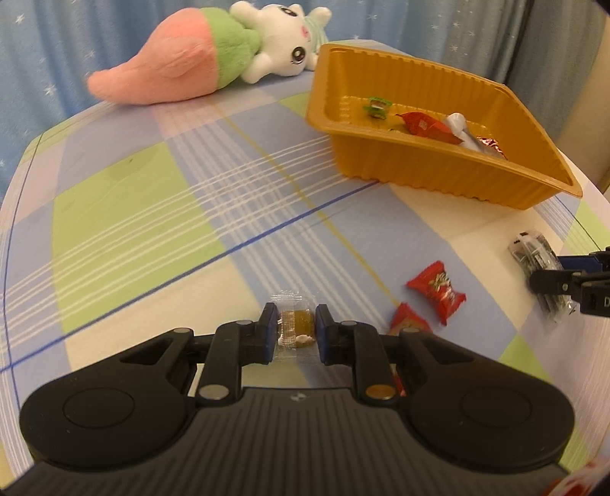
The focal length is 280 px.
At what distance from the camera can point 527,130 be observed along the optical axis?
242 millimetres

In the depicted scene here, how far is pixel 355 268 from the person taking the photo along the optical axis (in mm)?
196

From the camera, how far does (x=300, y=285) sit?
188 mm

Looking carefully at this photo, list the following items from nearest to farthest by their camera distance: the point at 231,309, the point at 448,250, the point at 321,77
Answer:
the point at 231,309
the point at 448,250
the point at 321,77

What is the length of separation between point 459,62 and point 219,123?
47.16 inches

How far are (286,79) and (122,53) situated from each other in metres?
0.364

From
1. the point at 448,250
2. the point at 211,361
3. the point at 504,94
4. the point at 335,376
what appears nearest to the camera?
the point at 211,361

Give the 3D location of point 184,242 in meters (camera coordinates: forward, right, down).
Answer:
(0.206, -0.086, 0.000)

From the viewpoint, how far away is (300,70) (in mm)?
374

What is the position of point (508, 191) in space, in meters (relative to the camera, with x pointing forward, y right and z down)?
(0.209, 0.195, -0.047)

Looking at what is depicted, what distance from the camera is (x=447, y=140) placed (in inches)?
9.87

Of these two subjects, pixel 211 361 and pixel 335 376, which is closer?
pixel 211 361

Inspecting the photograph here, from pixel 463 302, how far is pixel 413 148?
0.118m

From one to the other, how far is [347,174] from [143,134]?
250mm

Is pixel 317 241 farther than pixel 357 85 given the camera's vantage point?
No

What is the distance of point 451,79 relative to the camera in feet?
0.949

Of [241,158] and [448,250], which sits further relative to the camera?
[241,158]

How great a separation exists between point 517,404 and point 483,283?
0.170 meters

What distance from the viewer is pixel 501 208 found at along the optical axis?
9.23 inches

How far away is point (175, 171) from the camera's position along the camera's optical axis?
0.826 ft

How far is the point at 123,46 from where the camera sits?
15.31 inches

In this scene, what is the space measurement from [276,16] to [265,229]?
1.035 ft

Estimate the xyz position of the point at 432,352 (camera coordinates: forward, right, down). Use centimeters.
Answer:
(8.1, 4.4, 3.6)
